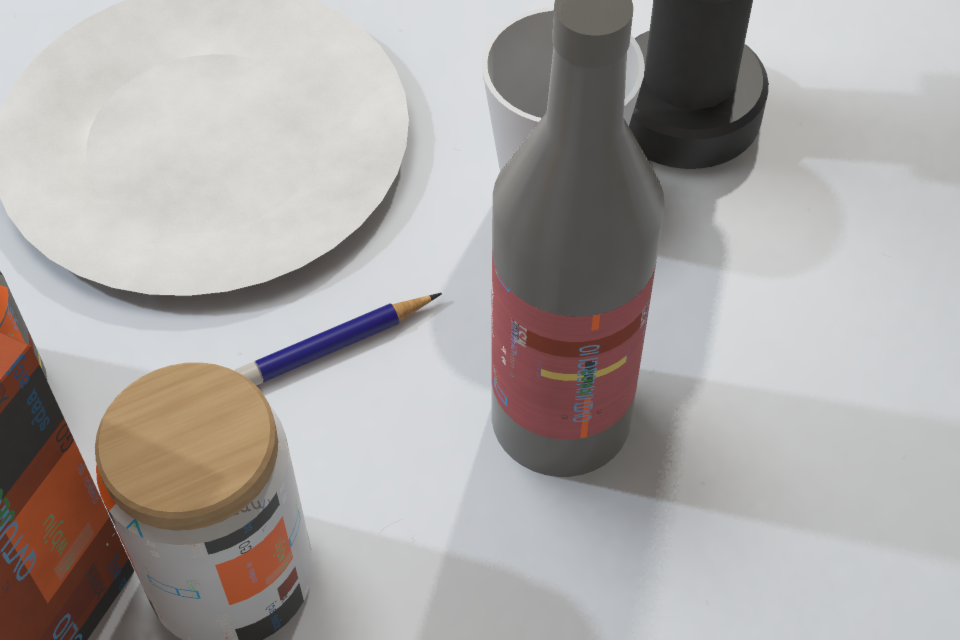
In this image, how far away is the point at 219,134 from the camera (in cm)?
92.0

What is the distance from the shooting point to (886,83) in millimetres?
947

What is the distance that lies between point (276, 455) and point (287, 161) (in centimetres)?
30.4

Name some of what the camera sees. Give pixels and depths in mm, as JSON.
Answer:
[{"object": "plate", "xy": [200, 142], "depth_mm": 916}, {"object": "jar", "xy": [205, 502], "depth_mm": 622}]

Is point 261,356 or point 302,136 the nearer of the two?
point 261,356

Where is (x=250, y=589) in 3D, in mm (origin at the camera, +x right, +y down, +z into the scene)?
(-105, 124, 684)

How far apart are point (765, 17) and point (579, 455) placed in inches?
14.47

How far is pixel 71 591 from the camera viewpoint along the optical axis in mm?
701

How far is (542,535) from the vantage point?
76.9cm

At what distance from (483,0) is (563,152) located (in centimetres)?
41.0

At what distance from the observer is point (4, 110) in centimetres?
91.6

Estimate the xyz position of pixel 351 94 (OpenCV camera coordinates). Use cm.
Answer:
(-8.0, -14.1, 92.9)

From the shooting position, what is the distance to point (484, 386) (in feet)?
2.692

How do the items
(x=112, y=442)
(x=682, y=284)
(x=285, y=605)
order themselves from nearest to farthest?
(x=112, y=442), (x=285, y=605), (x=682, y=284)

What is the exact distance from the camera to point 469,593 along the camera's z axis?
0.751 metres

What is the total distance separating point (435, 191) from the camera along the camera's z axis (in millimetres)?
899

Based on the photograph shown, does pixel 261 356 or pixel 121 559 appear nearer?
pixel 121 559

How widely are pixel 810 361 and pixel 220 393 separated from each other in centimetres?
34.6
